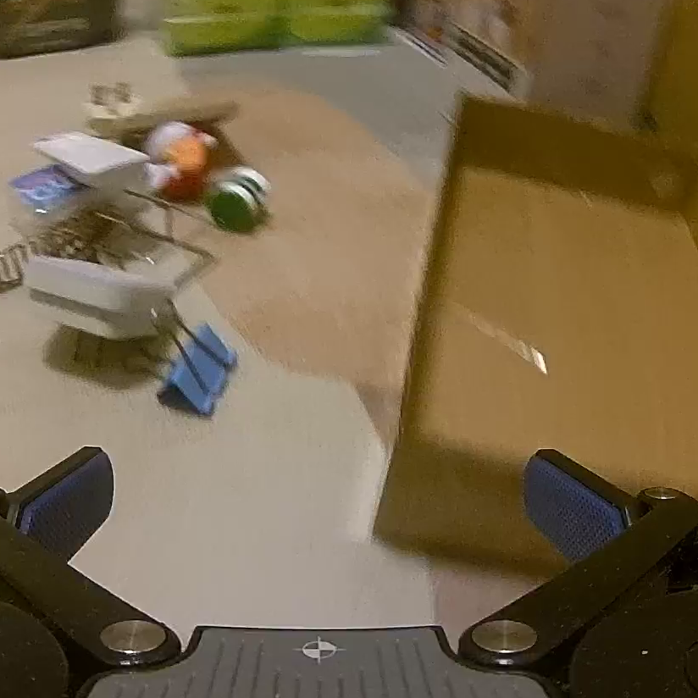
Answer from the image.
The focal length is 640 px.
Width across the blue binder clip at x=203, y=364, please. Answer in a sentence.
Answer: The blue binder clip at x=203, y=364 is approximately 1.1 inches in width.
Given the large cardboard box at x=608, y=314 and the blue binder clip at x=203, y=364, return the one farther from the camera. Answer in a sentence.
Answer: Of the large cardboard box at x=608, y=314 and the blue binder clip at x=203, y=364, the more remote from the camera is the large cardboard box.
